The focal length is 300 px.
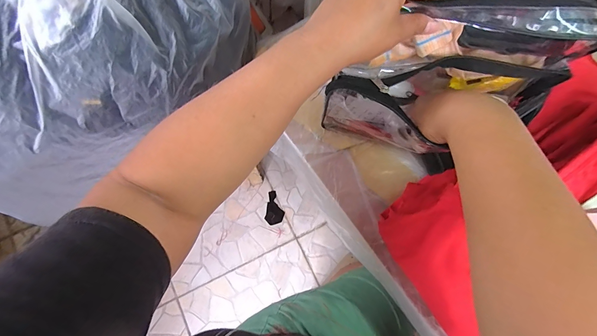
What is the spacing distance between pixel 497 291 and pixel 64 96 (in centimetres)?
45.2

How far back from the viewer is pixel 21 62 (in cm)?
32.8

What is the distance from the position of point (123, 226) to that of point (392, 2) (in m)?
0.252

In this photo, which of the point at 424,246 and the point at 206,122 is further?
the point at 424,246

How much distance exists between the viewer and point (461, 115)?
0.242 meters

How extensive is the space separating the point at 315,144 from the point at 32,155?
35.1 centimetres

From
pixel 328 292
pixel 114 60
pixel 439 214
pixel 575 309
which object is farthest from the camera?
pixel 328 292

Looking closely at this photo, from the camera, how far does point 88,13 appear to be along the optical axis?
0.337 meters

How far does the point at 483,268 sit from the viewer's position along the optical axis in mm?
201

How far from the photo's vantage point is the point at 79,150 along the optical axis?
0.383 metres

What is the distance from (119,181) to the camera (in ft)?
0.751

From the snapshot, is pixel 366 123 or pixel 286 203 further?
pixel 286 203

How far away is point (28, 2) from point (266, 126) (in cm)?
32.1

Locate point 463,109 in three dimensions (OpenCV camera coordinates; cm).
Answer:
(13.4, -4.8, 24.2)

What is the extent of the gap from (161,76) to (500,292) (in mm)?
390

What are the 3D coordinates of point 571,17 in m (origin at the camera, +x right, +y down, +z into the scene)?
(0.221, -0.122, 0.241)

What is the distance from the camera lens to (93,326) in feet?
0.534

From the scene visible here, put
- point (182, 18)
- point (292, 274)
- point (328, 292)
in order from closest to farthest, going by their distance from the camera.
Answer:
point (182, 18) < point (328, 292) < point (292, 274)

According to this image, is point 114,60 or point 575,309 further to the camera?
point 114,60

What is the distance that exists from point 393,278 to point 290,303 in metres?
0.193

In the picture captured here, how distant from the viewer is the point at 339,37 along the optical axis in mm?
223

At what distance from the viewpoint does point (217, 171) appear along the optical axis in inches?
9.63

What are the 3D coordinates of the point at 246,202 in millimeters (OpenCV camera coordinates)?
(-183, 122, 1044)
